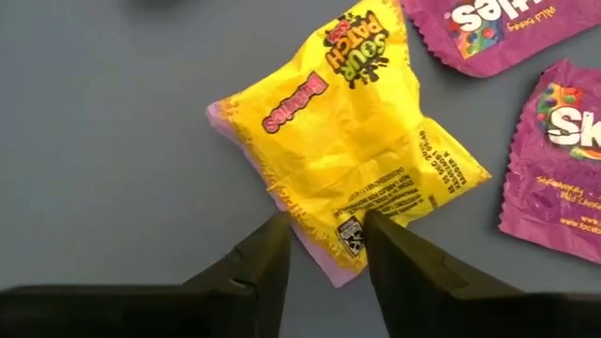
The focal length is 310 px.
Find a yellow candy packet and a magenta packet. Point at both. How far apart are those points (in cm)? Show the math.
Yellow candy packet: at (351, 155), depth: about 10.0 cm
Magenta packet: at (551, 188), depth: about 11.0 cm
Offset across the image: about 7.6 cm
Depth offset = 11.0 - 10.0 = 1.0 cm
Distance = sqrt(offset across the image^2 + depth offset^2) = sqrt(7.6^2 + 1.0^2) = 7.7 cm
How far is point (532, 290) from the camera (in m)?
0.11
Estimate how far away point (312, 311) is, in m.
0.11
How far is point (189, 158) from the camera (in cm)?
11.6
